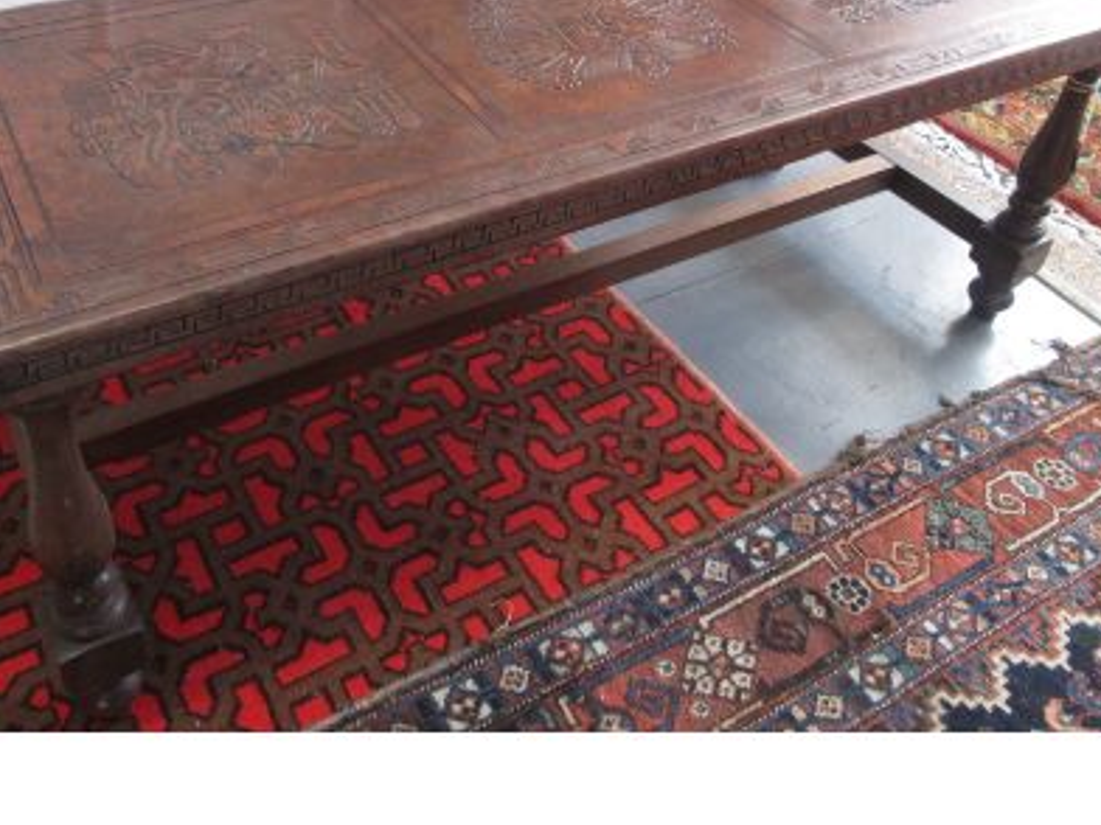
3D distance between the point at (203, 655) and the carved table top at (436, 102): 0.64 m
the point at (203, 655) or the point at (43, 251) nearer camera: the point at (43, 251)
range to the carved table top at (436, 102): 1.54 m
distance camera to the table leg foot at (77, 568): 1.45 m
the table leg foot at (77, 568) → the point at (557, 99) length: 0.65 m
